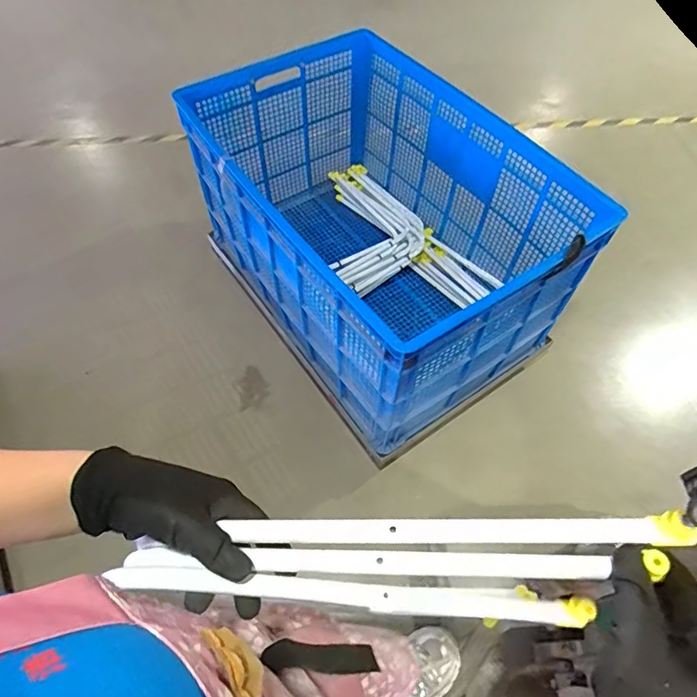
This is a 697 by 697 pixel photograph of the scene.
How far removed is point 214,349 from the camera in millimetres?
1720

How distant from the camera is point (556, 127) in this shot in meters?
2.463

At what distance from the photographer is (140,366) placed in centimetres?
168.4

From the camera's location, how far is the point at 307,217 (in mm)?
2031

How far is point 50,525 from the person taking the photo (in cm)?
35.2

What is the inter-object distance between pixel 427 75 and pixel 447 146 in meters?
0.211

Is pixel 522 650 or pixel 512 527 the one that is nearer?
pixel 512 527

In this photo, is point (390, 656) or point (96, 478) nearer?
point (96, 478)

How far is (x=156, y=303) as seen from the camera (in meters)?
1.803

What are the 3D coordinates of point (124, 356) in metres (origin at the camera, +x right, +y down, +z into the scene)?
(-0.766, 0.029, 1.688)

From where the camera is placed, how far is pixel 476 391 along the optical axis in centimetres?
148.9

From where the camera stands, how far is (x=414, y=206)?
5.959 ft

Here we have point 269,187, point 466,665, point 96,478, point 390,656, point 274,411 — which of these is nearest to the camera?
point 96,478

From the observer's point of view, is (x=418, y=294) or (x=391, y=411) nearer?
(x=391, y=411)

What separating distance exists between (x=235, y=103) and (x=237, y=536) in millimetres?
1400

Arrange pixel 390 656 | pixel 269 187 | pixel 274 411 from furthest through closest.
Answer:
1. pixel 269 187
2. pixel 274 411
3. pixel 390 656

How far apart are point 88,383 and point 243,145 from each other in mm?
943

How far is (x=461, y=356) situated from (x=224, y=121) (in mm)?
1005

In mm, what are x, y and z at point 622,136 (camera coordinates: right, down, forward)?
(1306, -1010, 2347)

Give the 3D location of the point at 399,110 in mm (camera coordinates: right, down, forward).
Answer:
(173, -807, 1669)

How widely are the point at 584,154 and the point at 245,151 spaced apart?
5.679 ft

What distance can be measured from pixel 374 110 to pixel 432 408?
1.097m

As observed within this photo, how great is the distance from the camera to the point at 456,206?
5.423ft
